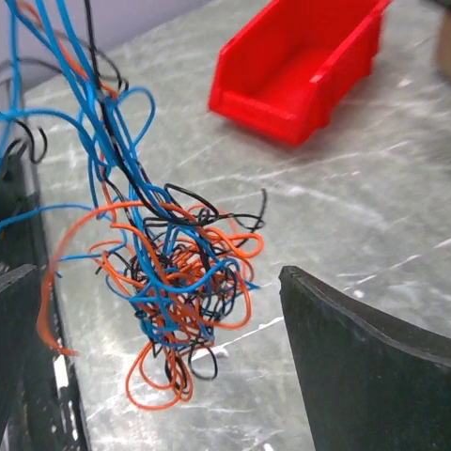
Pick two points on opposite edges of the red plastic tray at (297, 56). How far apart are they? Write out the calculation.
Real size: about 15.3 cm
Opposite edges: (227, 44), (360, 77)
Size in pixels = sqrt((360 - 227)^2 + (77 - 44)^2) = 137 px
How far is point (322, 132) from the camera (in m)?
0.440
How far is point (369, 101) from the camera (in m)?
0.445
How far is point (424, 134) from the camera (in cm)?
40.4
